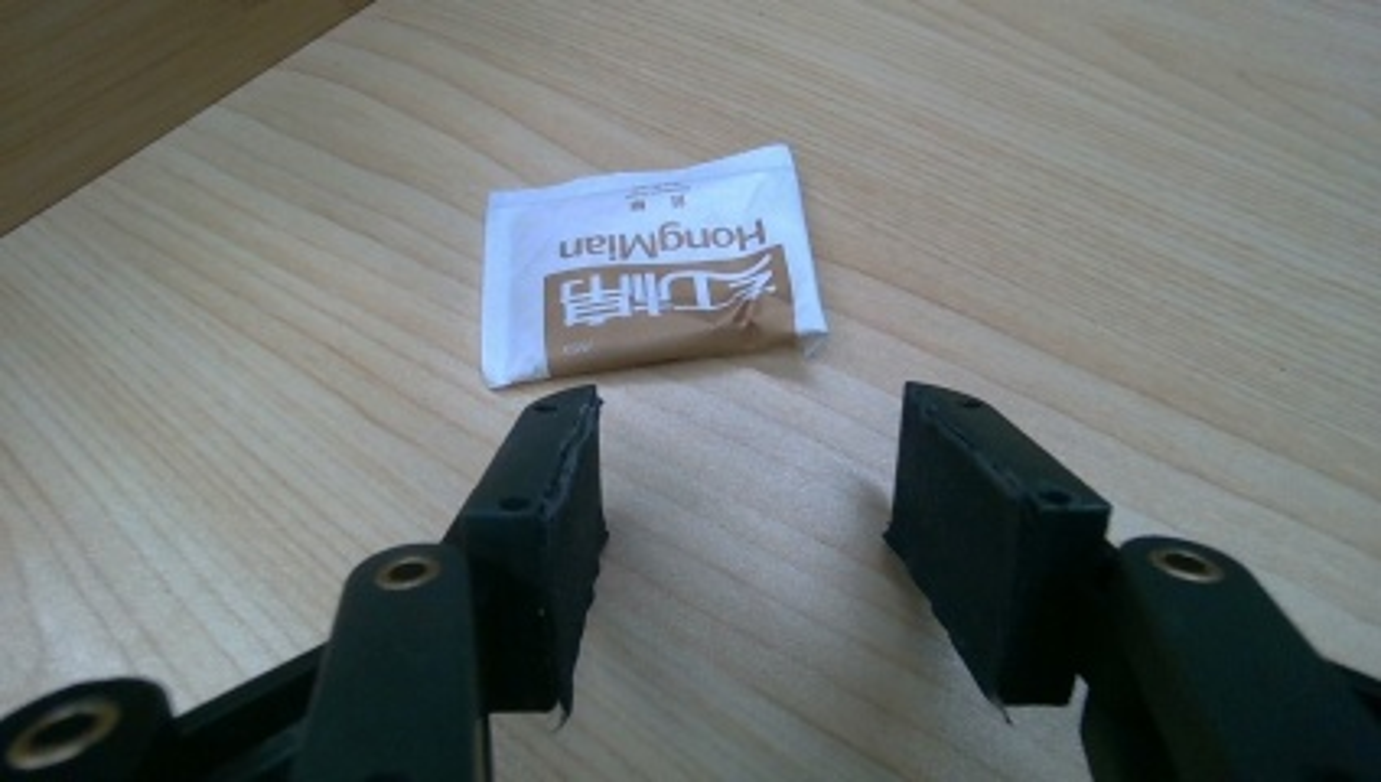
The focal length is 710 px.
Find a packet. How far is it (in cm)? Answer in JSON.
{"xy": [649, 268], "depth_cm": 12.7}
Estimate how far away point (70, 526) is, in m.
0.11
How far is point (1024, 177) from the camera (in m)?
0.15
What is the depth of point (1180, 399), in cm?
12.1
